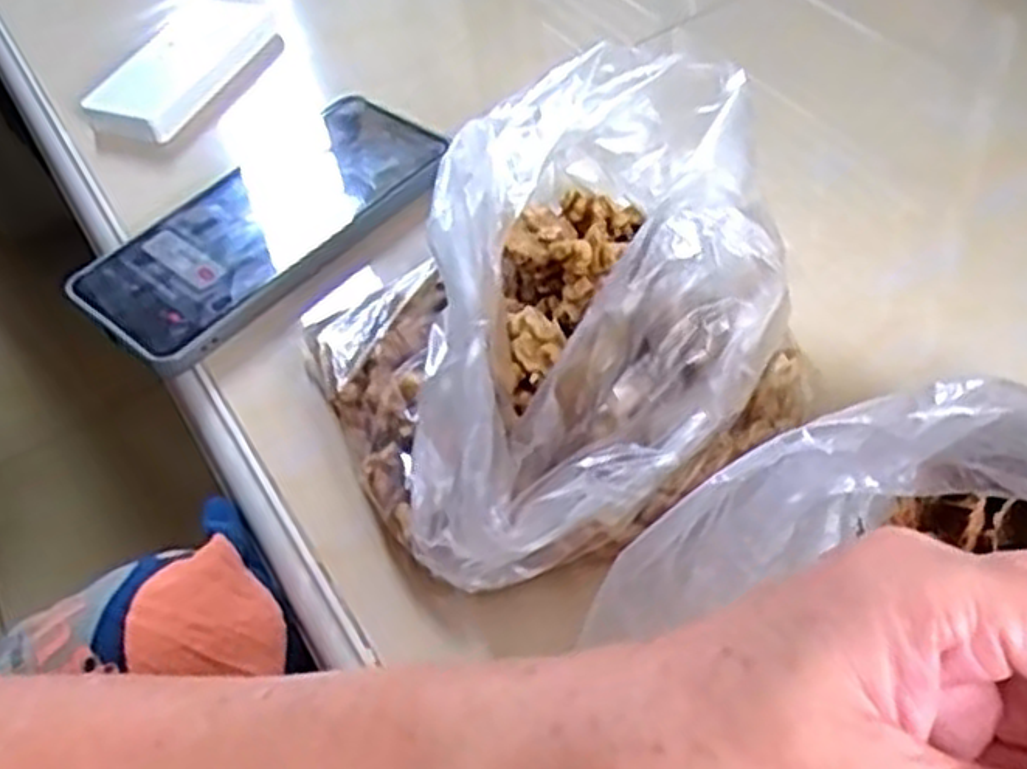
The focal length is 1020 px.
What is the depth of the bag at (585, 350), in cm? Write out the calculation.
Edge pixels: (313, 373), (747, 101)
Real size parallel to the image plane ≈ 17.0 cm
Size in the image = √((747 − 313)² + (373 − 101)²) = 512 px
Depth = focal length × real size ÷ size in the image = 1020 × 17.0 ÷ 512 = 33.9 cm
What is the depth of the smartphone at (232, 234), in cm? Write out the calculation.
Edge pixels: (109, 336), (410, 121)
Real size parallel to the image plane ≈ 15.8 cm
Size in the image = √((410 − 109)² + (336 − 121)²) = 370 px
Depth = focal length × real size ÷ size in the image = 1020 × 15.8 ÷ 370 = 43.6 cm
